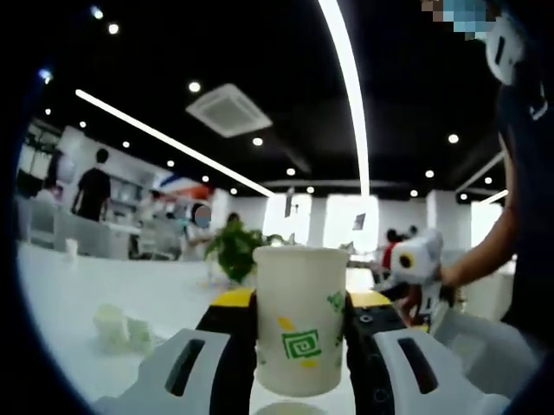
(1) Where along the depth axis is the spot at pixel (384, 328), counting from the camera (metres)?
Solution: That's 0.063 m.
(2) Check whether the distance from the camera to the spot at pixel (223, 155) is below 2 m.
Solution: no
